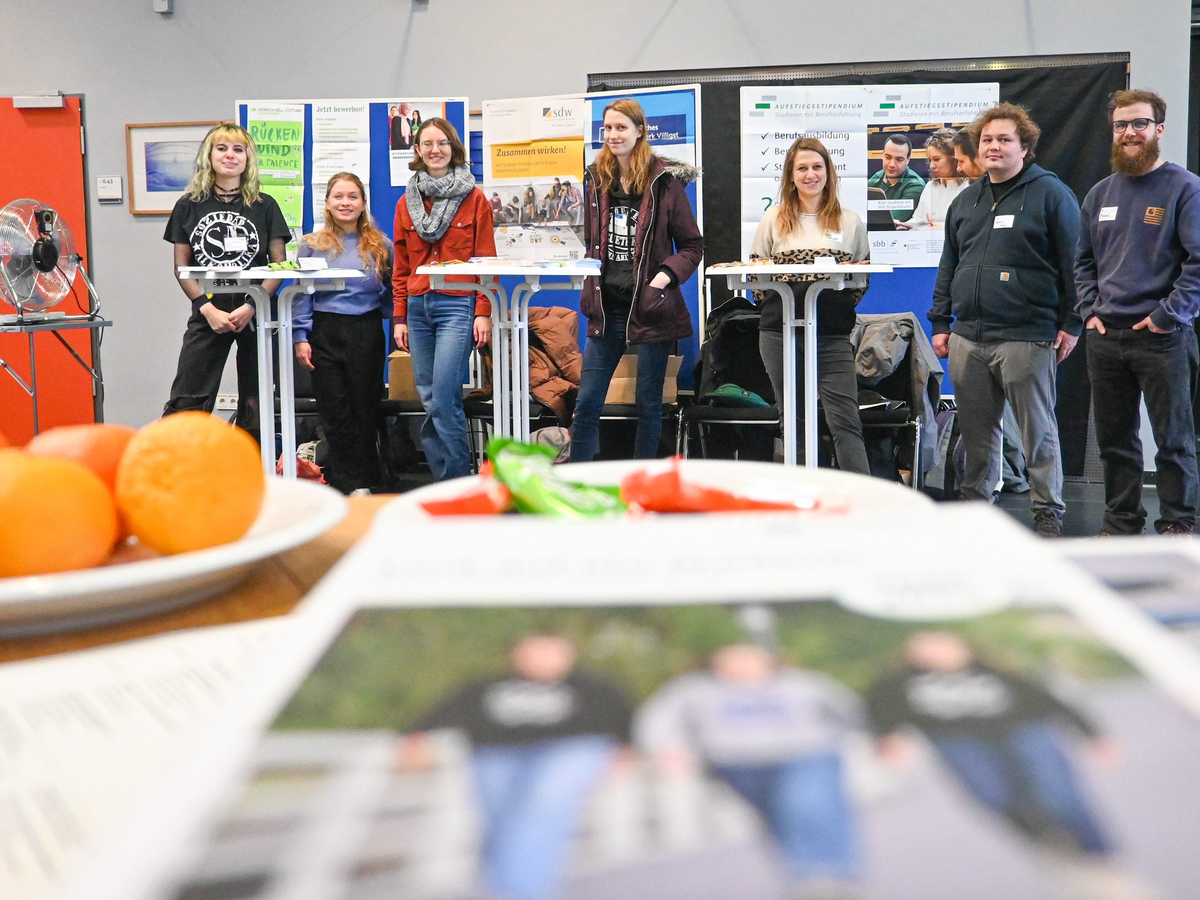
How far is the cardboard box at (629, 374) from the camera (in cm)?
511.7
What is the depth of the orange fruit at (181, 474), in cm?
58.6
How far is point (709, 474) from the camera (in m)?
0.693
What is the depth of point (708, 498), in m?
0.589
